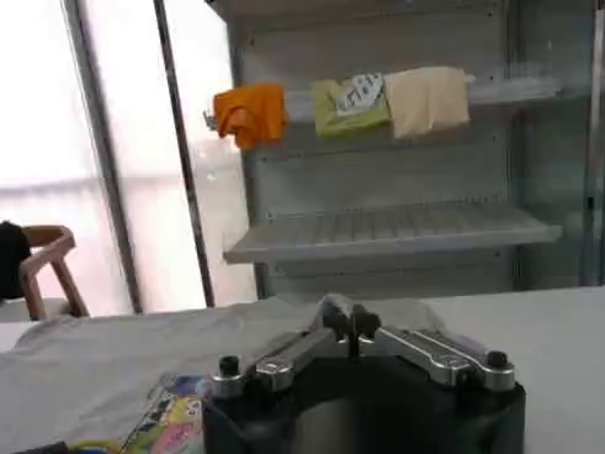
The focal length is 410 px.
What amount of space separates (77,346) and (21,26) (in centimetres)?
178.5

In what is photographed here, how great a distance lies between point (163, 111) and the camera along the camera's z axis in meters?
1.742

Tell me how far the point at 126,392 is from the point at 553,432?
0.392 meters

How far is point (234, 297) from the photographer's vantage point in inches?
63.90

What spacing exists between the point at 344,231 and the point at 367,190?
0.964 ft

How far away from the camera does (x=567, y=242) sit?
997 mm

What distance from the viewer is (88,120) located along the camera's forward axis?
182.0cm

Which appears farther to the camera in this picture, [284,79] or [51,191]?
[51,191]

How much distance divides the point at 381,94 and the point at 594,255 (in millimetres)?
642

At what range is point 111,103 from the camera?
1.788m

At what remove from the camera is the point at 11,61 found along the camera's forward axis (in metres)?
1.827

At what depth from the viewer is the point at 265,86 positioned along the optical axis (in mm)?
1063

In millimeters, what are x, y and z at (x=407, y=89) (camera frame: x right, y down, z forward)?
(259, -337, 989)

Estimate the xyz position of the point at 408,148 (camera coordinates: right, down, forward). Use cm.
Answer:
(36.5, -26.7, 137.5)

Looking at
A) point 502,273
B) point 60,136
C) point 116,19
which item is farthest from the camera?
point 60,136

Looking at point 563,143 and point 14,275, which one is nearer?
point 563,143

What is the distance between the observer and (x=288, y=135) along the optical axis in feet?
4.681

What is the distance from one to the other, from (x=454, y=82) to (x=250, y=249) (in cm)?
67.7

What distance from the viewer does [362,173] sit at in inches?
55.92

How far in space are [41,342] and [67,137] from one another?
155.9cm

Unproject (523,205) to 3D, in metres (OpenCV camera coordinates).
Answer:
(0.724, -0.071, 1.275)

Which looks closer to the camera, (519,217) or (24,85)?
(519,217)

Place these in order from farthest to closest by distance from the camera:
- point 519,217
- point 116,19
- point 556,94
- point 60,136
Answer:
point 60,136
point 116,19
point 519,217
point 556,94
